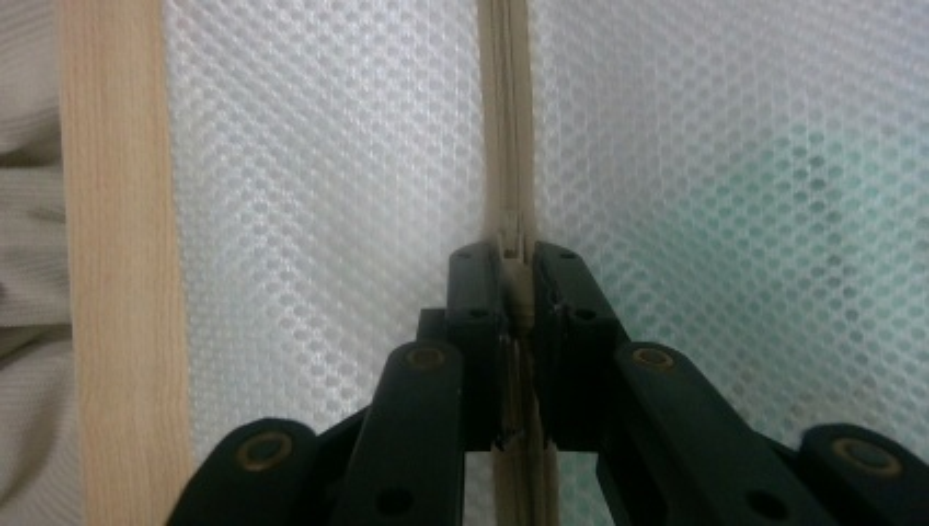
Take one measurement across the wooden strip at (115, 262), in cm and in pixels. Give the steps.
Real size: about 3.3 cm
Edges: (71, 265), (178, 258)
Size in pixels = sqrt((178 - 71)^2 + (265 - 258)^2) = 107 px
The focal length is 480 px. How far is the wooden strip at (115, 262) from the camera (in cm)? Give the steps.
Depth = focal length * real size / size in pixels = 480 * 3.3 / 107 = 14.8 cm
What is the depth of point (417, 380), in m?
0.065
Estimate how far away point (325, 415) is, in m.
0.116
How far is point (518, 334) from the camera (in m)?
0.096
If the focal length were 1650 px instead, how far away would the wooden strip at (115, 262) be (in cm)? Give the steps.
Depth = focal length * real size / size in pixels = 1650 * 3.3 / 107 = 50.9 cm
